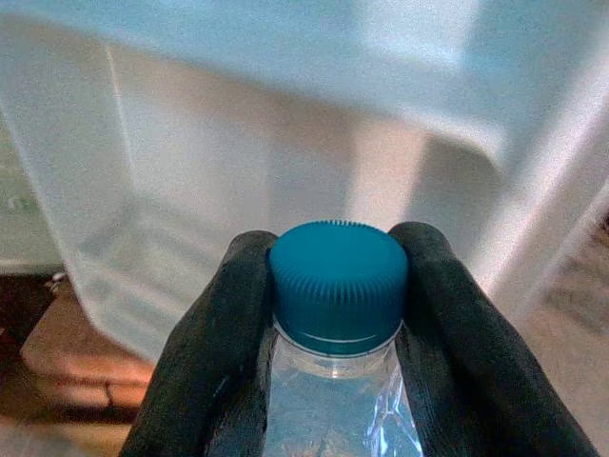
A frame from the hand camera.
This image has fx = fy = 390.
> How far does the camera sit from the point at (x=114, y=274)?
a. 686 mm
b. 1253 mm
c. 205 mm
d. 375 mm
d. 375 mm
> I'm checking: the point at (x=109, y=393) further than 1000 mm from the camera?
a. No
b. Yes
a. No
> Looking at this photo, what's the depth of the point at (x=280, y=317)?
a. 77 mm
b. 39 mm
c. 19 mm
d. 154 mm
a. 77 mm
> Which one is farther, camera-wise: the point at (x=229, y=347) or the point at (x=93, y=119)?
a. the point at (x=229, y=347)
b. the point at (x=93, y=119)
b. the point at (x=93, y=119)
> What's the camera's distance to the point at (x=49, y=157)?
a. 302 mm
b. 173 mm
a. 302 mm
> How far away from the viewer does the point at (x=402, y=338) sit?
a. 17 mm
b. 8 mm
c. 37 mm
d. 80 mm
d. 80 mm
